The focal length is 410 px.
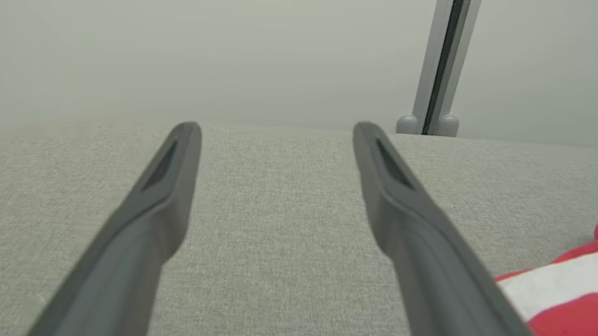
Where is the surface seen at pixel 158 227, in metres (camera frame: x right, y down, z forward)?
(-0.026, 0.011, 0.075)

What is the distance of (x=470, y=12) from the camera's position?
727 millimetres

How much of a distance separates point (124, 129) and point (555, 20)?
0.773 metres

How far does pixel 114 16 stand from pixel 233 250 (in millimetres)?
624

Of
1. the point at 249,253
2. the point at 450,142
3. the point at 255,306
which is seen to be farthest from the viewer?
the point at 450,142

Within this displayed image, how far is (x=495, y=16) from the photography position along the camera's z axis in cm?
72.6

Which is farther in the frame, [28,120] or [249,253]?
[28,120]

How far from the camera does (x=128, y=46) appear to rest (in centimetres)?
74.3

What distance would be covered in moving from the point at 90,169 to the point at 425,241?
360 mm

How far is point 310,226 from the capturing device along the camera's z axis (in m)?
0.309

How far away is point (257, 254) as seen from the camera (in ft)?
0.926

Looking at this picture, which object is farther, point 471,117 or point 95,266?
point 471,117

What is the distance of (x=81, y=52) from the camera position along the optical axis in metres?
0.748

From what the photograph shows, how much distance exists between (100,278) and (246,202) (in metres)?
0.267

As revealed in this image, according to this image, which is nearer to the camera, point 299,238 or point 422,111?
point 299,238

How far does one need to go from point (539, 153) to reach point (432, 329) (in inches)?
18.10

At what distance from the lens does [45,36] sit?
2.396 feet

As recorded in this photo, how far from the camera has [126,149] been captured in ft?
1.310

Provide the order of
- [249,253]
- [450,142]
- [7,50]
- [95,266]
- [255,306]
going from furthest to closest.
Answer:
1. [7,50]
2. [450,142]
3. [249,253]
4. [255,306]
5. [95,266]

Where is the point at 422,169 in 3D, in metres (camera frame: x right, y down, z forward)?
(0.121, 0.001, 0.397)

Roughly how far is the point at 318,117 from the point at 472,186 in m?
0.486

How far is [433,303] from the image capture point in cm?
6.5

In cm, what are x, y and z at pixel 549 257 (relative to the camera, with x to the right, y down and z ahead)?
(18.1, 6.4, 29.5)
